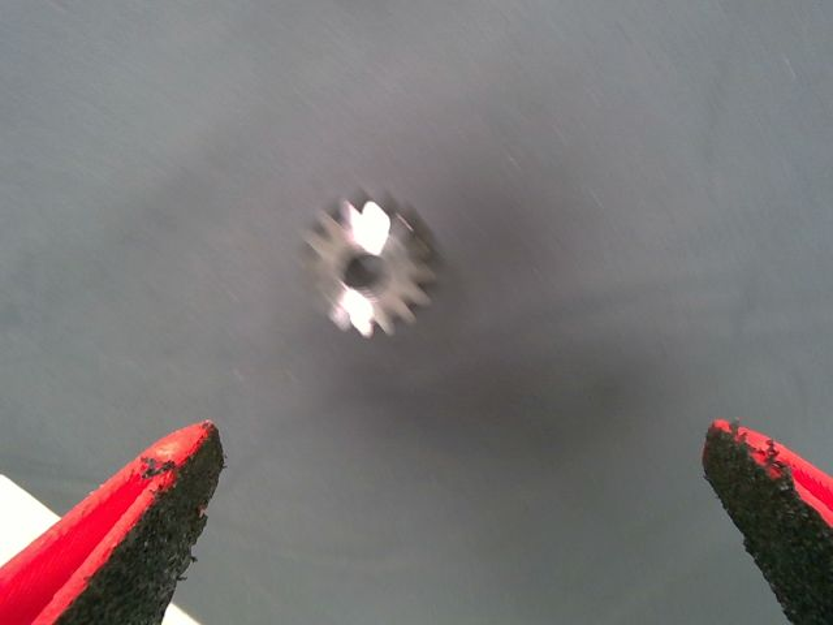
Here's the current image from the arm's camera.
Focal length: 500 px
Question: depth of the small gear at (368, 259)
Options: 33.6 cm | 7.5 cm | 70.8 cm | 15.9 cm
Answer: 15.9 cm

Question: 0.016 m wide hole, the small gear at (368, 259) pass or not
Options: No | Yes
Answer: No

